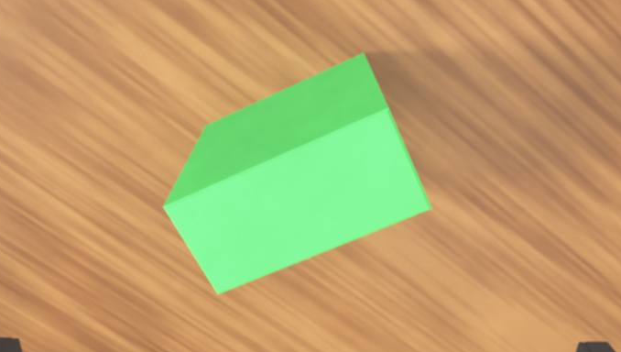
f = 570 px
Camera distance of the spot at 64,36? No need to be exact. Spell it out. twenty-three centimetres
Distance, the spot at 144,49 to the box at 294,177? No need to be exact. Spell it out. ten centimetres
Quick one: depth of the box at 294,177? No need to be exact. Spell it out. seventeen centimetres
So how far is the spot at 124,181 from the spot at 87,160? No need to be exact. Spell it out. two centimetres
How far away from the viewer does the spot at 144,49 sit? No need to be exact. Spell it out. twenty-three centimetres
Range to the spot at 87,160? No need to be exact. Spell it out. twenty-five centimetres
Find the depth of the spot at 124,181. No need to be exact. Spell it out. twenty-five centimetres
